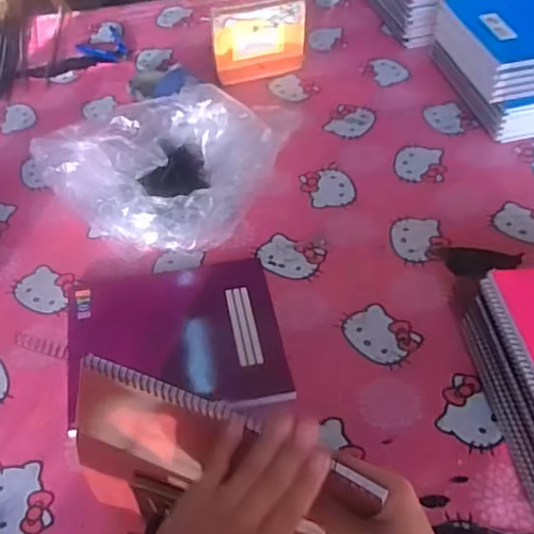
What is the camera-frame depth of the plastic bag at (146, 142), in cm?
87.7
